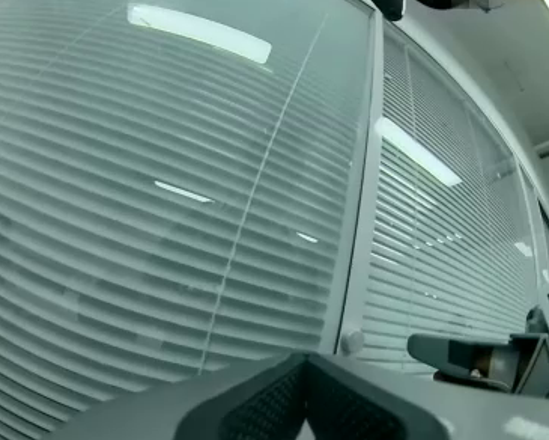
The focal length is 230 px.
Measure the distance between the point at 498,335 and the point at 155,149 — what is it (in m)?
0.921

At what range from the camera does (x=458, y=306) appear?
392 millimetres

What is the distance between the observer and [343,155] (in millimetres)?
391

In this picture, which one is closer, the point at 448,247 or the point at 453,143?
the point at 448,247

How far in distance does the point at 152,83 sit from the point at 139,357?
37.5cm

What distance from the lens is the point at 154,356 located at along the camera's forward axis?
0.714 feet

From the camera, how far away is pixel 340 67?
0.483m

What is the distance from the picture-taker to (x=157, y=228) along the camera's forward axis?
0.263 m

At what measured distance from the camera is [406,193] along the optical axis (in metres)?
0.432

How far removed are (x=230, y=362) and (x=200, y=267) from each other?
0.391ft

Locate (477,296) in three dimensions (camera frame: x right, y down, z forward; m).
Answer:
(0.524, 0.188, 0.428)

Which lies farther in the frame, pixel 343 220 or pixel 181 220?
pixel 343 220

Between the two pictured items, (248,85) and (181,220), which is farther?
(248,85)

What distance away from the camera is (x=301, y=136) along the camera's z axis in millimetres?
375

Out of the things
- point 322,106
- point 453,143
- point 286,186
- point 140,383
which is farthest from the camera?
point 453,143

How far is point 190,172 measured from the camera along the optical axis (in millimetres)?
296

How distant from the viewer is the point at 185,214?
0.914ft

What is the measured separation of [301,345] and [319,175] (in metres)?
0.258

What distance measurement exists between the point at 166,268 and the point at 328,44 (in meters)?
0.615

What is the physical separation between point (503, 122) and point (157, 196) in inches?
75.77

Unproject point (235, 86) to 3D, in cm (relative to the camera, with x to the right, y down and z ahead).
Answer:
(-6.9, -22.4, 36.3)

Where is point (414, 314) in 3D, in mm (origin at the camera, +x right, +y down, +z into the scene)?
(256, 172, 346)

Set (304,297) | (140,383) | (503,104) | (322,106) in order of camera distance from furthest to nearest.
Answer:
(503,104)
(322,106)
(304,297)
(140,383)
